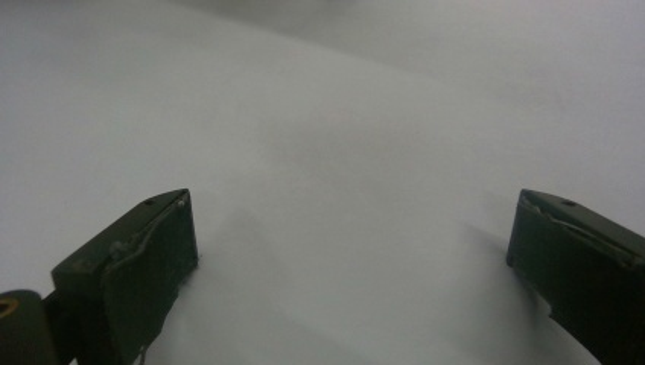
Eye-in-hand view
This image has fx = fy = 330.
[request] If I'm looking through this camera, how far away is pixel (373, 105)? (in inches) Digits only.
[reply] 5.5
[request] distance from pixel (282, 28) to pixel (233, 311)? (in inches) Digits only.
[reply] 5.7
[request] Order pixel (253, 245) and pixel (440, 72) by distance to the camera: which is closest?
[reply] pixel (253, 245)
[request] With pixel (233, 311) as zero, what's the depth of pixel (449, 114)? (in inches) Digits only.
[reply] 1.8
